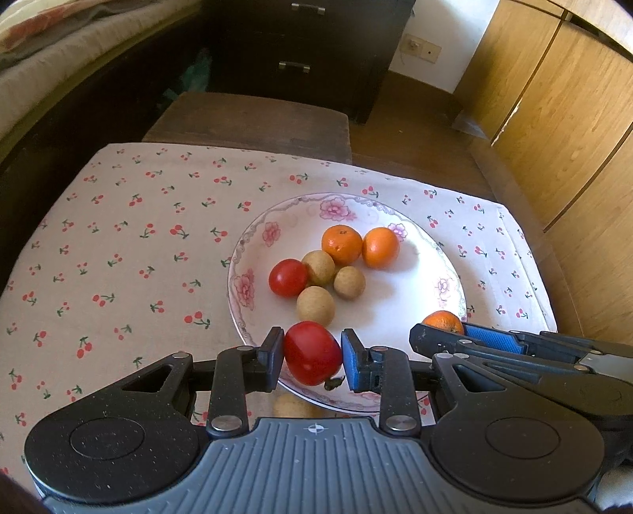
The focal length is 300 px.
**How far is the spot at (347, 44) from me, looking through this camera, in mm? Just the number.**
650

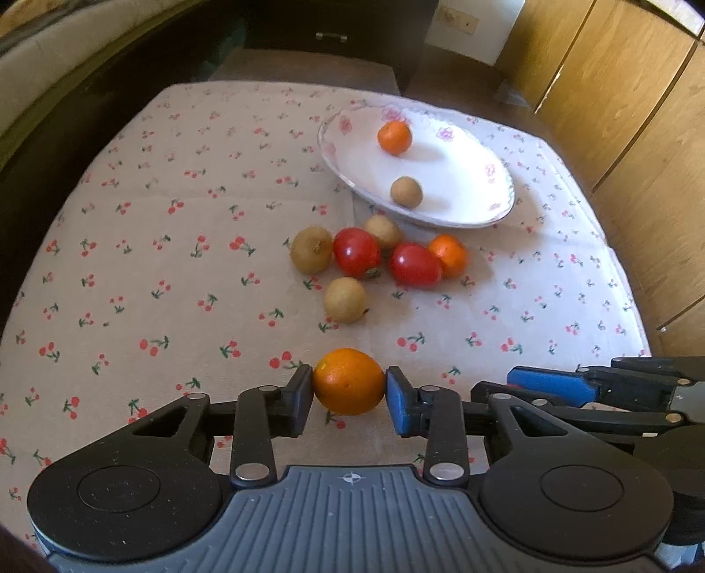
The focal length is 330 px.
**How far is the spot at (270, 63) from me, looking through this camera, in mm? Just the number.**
394

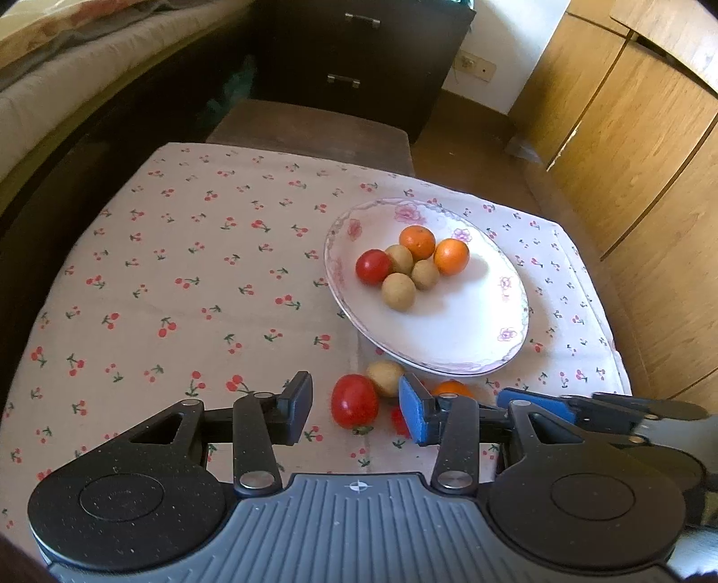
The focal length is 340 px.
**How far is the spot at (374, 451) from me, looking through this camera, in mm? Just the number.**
206

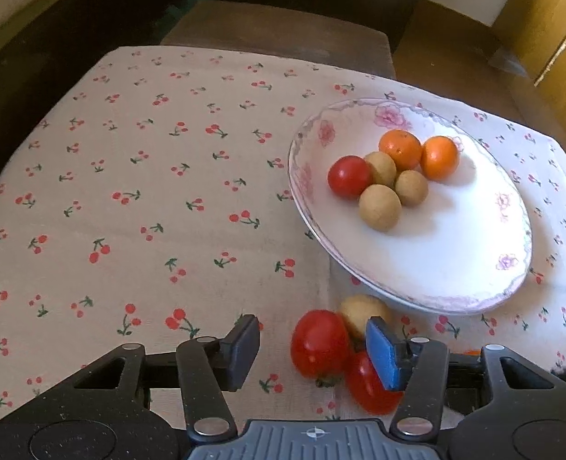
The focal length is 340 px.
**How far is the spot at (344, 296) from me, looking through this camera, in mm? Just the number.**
197

